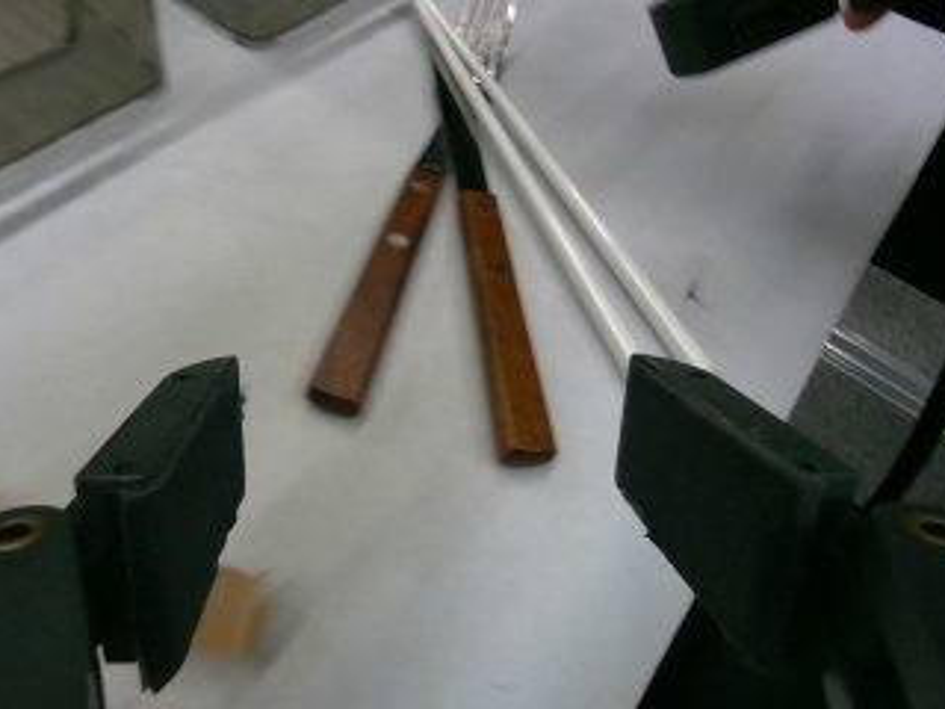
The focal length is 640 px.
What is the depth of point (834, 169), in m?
0.272
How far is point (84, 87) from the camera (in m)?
0.215
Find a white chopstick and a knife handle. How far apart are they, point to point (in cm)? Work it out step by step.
White chopstick: at (459, 63), depth ≈ 26.4 cm
Knife handle: at (521, 412), depth ≈ 17.8 cm
Gap in the image plane ≈ 13.7 cm
Depth gap = 26.4 - 17.8 = 8.6 cm
Distance = √(gap in the image plane² + depth gap²) = √(13.7² + 8.6²) = 16.2 cm
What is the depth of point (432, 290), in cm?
20.9
